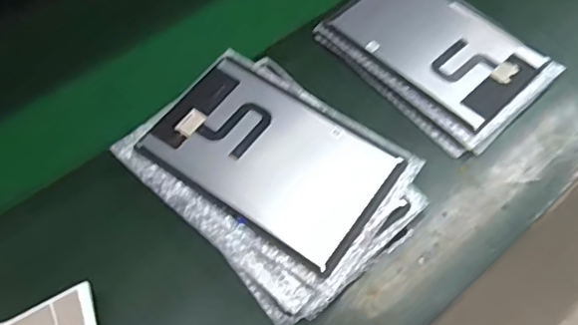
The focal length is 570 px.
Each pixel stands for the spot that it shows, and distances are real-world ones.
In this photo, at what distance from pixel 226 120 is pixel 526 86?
1.227 ft

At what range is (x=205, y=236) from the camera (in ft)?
1.878

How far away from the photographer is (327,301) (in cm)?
56.1

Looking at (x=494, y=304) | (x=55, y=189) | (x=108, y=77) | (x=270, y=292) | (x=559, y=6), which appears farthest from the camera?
(x=494, y=304)

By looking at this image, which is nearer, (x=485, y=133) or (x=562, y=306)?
(x=485, y=133)

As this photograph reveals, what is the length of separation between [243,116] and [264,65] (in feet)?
0.292

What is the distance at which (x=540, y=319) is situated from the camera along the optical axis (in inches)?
52.13

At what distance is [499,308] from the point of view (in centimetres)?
132.9

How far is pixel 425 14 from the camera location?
2.459 feet

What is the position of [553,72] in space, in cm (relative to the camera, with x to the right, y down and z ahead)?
(33.3, -11.4, 71.3)

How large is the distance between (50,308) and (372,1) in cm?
54.1

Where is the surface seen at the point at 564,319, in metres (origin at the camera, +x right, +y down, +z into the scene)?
(0.646, 0.368, 1.326)

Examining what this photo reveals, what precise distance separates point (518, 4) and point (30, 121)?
0.686 meters

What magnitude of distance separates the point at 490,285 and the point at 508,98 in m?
0.794

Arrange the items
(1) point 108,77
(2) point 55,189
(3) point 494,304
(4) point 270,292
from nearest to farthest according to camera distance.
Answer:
(4) point 270,292
(2) point 55,189
(1) point 108,77
(3) point 494,304

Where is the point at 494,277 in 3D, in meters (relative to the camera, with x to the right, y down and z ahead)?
(0.499, 0.279, 1.373)

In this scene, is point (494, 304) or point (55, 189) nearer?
point (55, 189)

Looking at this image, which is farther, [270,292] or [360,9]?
[360,9]

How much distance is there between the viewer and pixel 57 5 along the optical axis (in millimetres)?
851

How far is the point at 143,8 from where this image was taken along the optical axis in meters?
0.965

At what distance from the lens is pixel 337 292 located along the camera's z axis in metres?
0.569

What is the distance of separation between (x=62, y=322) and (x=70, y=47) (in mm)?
525

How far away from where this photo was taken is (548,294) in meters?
1.359
